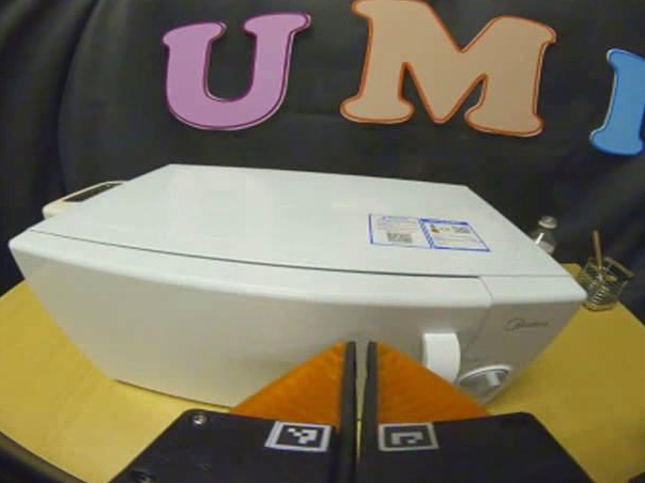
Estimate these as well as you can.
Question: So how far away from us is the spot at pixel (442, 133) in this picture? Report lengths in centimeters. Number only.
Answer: 52.5

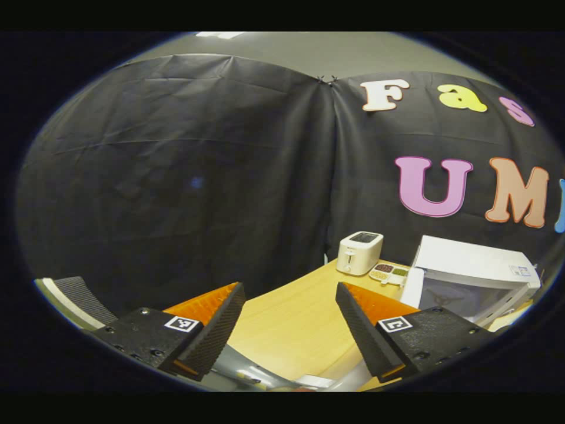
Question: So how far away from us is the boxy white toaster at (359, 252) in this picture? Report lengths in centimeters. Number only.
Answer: 60.7

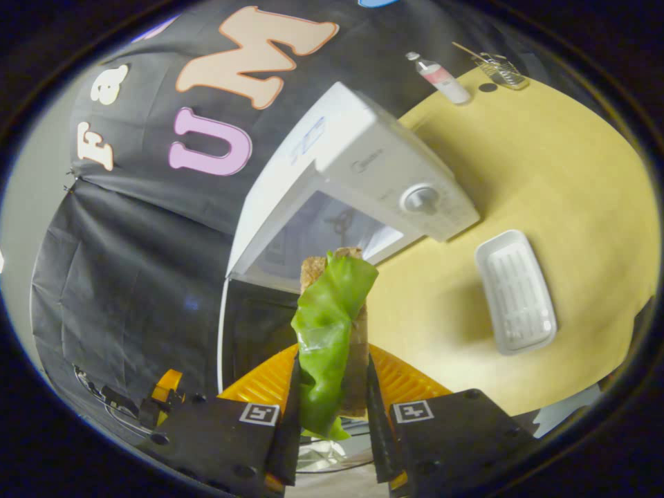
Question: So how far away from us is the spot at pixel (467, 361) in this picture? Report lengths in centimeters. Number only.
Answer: 22.4

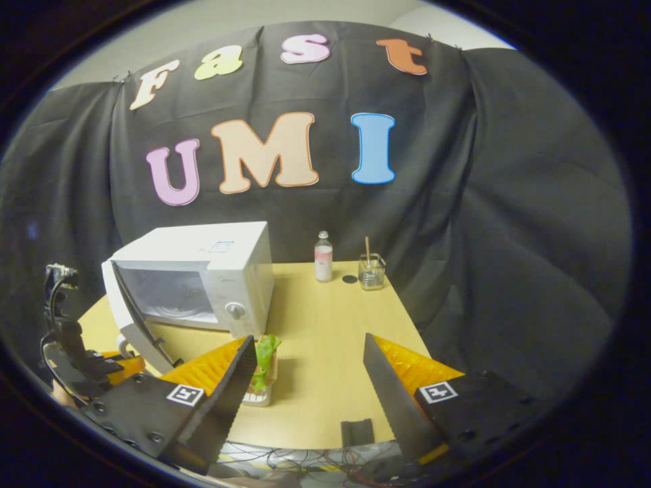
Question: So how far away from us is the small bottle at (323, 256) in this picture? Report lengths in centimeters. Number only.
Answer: 70.4

